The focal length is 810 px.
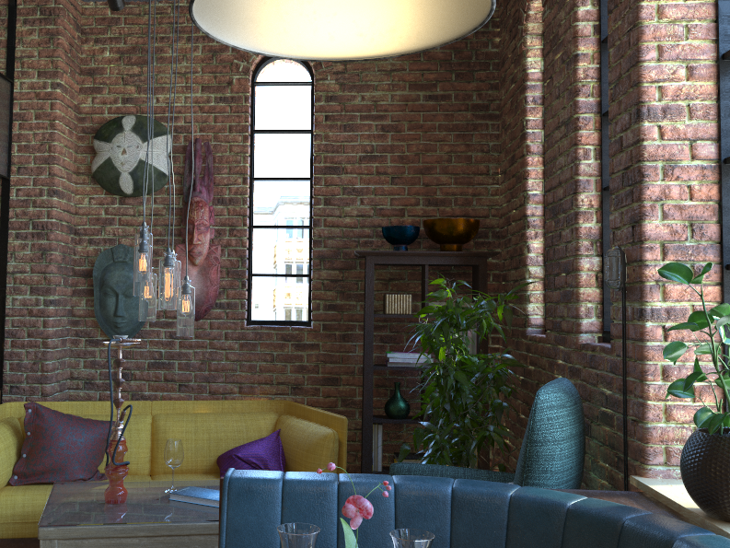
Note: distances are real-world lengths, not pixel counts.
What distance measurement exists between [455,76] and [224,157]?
5.02 feet

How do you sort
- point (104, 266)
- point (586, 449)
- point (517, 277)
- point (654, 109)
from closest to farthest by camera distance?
point (654, 109) → point (586, 449) → point (517, 277) → point (104, 266)

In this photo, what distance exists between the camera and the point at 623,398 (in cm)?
291

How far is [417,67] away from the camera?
5.13 m

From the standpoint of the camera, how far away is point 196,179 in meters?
4.93

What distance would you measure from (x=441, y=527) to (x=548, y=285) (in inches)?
68.8

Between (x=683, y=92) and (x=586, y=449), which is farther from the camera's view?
(x=586, y=449)

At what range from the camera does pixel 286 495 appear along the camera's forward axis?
248 centimetres

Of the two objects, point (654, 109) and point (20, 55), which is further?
point (20, 55)

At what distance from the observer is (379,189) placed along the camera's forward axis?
5.10 m

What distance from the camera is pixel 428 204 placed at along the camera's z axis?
5100 millimetres

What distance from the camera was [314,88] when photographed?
5.13 meters

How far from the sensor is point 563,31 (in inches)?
145

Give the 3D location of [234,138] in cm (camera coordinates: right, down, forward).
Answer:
(-83, -86, 508)

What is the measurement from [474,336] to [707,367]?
2097 millimetres

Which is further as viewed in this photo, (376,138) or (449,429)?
(376,138)

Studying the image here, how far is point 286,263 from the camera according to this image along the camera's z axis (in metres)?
5.19

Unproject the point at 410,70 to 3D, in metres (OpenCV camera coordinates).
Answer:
(0.28, -1.28, 5.13)

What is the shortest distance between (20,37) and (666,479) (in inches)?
165

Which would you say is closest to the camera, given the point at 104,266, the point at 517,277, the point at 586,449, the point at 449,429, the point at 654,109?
the point at 654,109

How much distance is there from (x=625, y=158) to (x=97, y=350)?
3.43 meters

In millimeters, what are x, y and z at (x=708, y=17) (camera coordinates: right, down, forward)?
(1117, -846, 2809)

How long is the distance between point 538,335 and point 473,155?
1.41 m
